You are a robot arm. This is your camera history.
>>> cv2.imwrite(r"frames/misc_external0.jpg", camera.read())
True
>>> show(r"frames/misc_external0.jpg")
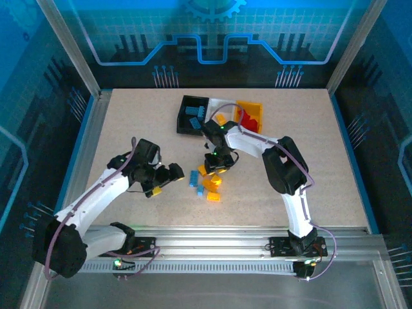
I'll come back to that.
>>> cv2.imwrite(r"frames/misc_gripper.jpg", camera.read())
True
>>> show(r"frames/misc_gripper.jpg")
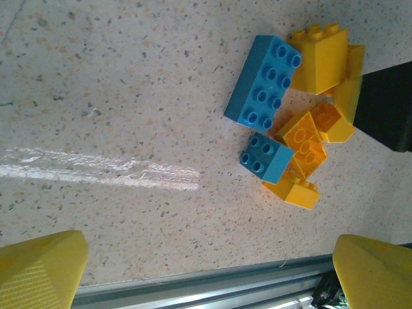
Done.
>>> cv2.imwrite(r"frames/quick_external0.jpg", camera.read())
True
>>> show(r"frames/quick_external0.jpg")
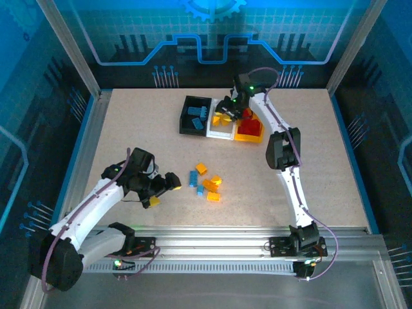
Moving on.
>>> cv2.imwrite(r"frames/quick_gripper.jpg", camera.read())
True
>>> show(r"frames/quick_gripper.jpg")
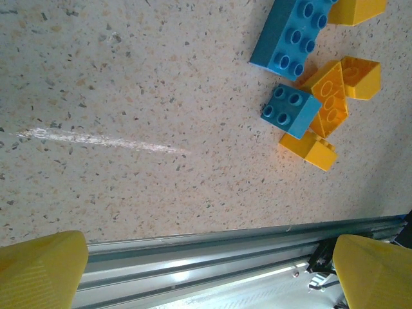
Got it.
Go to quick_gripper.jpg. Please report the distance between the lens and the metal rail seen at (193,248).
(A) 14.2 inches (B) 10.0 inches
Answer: B
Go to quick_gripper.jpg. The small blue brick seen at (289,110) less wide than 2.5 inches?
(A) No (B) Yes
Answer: B
